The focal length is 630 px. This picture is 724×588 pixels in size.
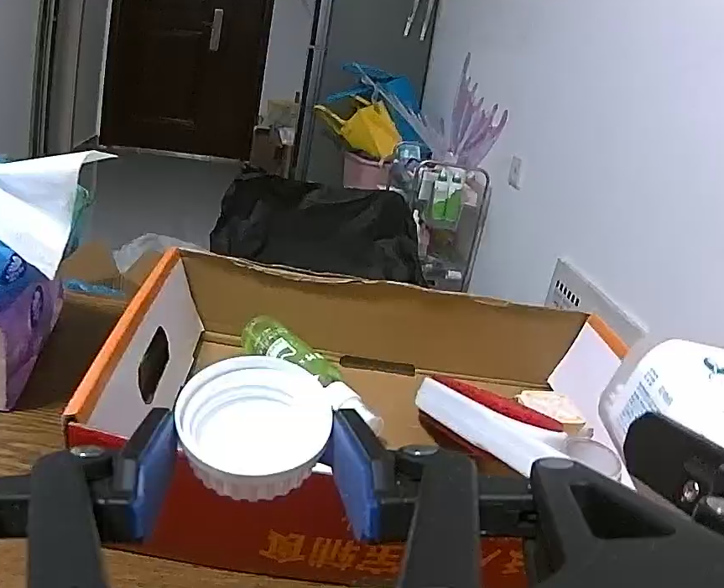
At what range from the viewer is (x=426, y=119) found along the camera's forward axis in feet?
8.897

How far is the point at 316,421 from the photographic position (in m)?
0.152

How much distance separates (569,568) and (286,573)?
21.8 cm

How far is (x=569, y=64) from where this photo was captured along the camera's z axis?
4.949 ft

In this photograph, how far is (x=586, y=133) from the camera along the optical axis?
4.631 ft

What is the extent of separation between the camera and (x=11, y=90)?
8.371 feet

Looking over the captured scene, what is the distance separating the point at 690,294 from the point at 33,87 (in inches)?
124.99

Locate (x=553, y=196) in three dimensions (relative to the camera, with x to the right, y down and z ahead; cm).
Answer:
(50.1, -24.5, 156.5)

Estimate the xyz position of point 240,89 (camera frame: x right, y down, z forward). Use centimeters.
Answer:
(-84.8, -147.4, 428.7)

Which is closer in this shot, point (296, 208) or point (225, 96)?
point (296, 208)

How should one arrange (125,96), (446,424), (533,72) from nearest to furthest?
(446,424), (533,72), (125,96)

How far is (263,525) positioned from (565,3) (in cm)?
166.7

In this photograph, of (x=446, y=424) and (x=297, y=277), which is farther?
(x=297, y=277)

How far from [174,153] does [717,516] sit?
4553 millimetres

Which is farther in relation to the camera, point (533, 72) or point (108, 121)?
point (108, 121)

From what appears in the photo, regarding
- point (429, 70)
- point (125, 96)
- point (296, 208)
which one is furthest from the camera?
point (125, 96)

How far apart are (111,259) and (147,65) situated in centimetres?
284.4

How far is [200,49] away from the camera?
13.518ft

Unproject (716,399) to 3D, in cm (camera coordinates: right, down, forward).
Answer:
(9.9, 2.9, 15.3)

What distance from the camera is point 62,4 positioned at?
3161 millimetres

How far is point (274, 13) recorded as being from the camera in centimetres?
411.7

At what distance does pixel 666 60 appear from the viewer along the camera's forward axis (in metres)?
1.099

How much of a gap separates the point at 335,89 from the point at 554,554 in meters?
2.821
